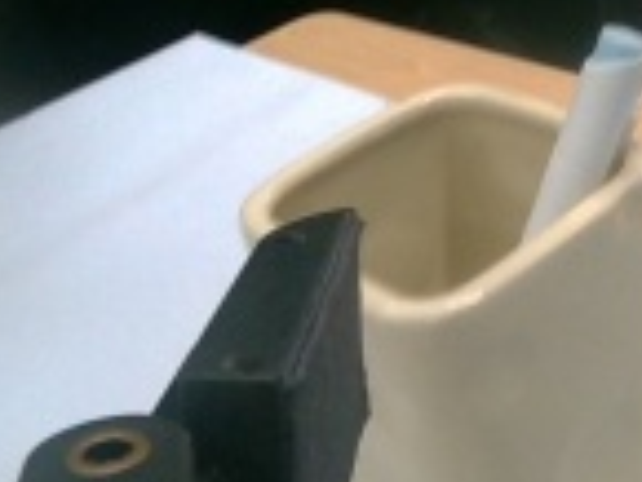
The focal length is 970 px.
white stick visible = Yes
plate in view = No
